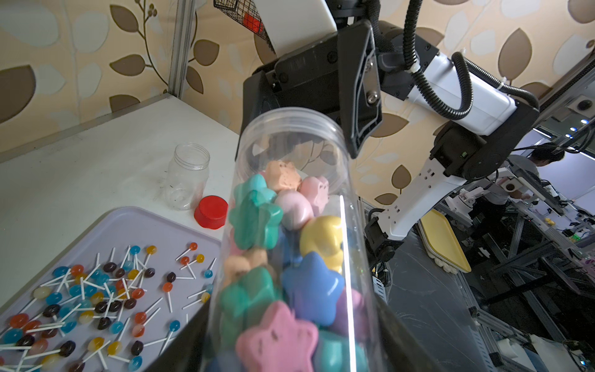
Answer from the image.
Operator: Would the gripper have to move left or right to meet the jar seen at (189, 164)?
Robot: Left.
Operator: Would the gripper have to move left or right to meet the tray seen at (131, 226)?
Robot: Left.
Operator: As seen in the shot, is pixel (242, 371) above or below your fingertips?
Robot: Below.
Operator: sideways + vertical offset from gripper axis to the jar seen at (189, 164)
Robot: 199 millimeters left, then 53 millimeters down.
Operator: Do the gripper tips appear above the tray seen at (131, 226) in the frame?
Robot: No.
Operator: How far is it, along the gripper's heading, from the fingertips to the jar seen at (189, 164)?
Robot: 297 millimeters.
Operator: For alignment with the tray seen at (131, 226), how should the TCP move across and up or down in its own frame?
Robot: 304 millimeters left, then 147 millimeters down.
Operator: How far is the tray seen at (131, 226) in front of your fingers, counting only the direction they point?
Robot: 246 millimeters.
